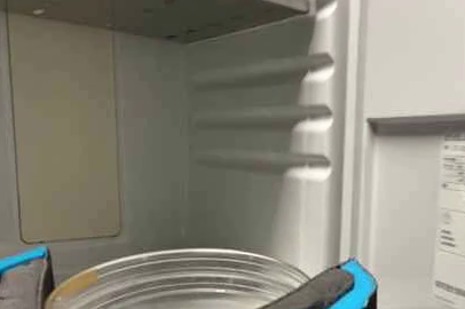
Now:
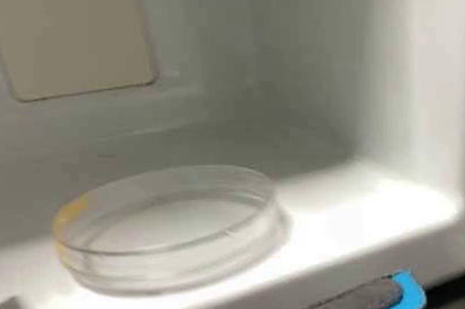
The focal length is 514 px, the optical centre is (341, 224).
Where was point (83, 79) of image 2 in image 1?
[72, 230]
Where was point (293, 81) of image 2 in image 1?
[222, 242]
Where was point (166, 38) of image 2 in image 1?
[135, 207]
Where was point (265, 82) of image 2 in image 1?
[197, 240]
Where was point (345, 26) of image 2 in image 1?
[266, 215]
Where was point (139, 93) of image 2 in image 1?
[108, 241]
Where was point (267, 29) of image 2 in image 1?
[206, 207]
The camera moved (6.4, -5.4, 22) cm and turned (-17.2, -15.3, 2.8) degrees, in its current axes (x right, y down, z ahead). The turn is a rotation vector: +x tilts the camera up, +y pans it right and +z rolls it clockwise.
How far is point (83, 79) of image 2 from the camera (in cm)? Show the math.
Same point in image 1: (72, 230)
Lens distortion: small
Corrected for the turn = (72, 230) rotated by (17.2, 15.3, -2.8) degrees = (220, 87)
Disparity in x = 220 - 83 = 137 px
Pixels from centre = 220 - 341 = -121 px
Depth = (focal length * move right - pixels from centre * move ahead) / disparity = (514 * 6.4 - (-121) * 22) / 137 = (3289.6 - (-2662)) / 137 = 5951.6 / 137 = 43.4 cm
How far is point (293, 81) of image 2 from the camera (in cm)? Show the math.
Same point in image 1: (222, 242)
Lens distortion: small
Corrected for the turn = (222, 242) rotated by (17.2, 15.3, -2.8) degrees = (358, 88)
Disparity in x = 358 - 293 = 65 px
Pixels from centre = 358 - 341 = 17 px
Depth = (focal length * move right - pixels from centre * move ahead) / disparity = (514 * 6.4 - 17 * 22) / 65 = (3289.6 - 374) / 65 = 2915.6 / 65 = 44.9 cm
